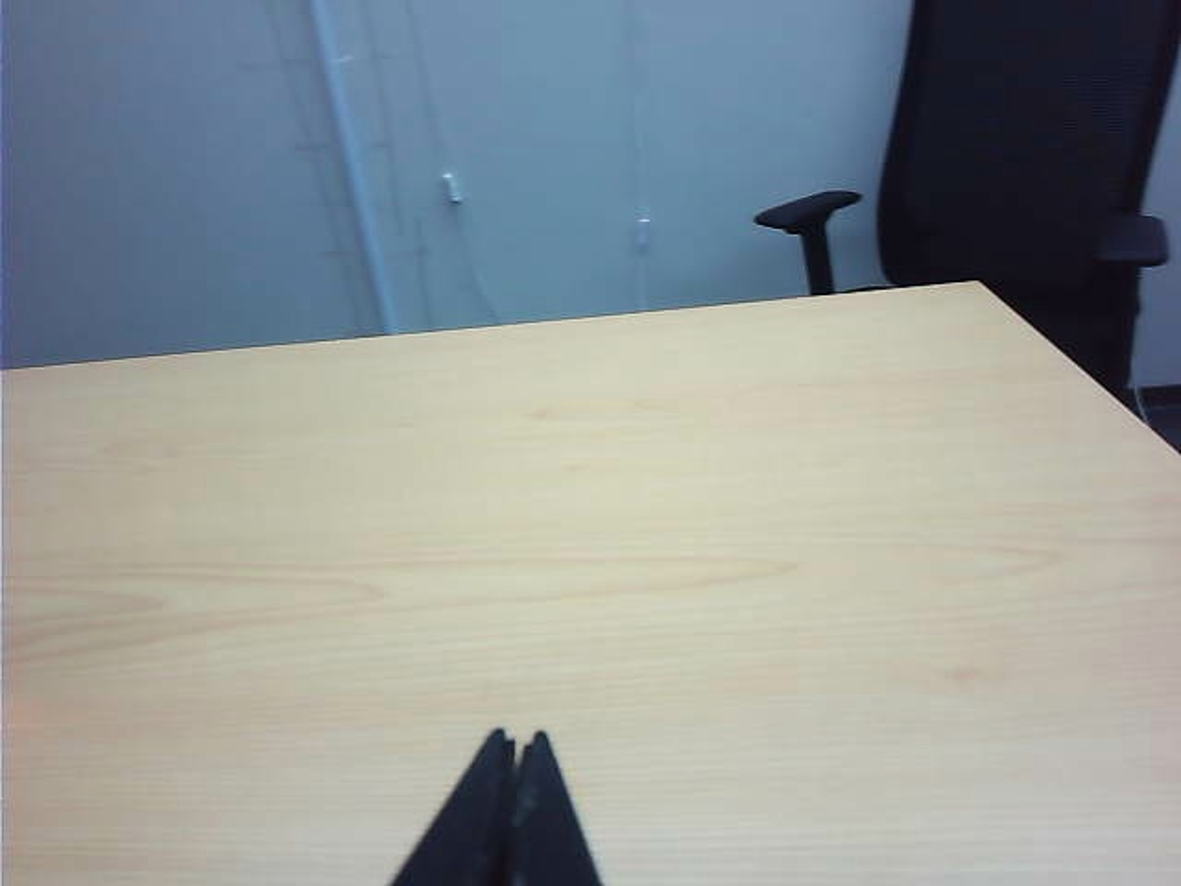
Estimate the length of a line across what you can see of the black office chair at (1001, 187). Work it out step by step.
Actual size ≈ 42.0 cm
Endpoints: (881, 181), (1140, 196)
Size in pixels = √((1140 - 881)² + (196 - 181)²) = 259 px
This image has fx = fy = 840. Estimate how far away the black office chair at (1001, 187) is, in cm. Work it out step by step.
Distance from the camera = focal length · actual size / size in pixels = 840 · 42.0 / 259 = 136.2 cm
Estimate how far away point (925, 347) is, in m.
0.588
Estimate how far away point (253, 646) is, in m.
0.375
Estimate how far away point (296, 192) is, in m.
1.767
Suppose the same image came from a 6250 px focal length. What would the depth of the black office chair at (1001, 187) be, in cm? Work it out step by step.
Distance from the camera = focal length · actual size / size in pixels = 6250 · 42.0 / 259 = 1013.5 cm
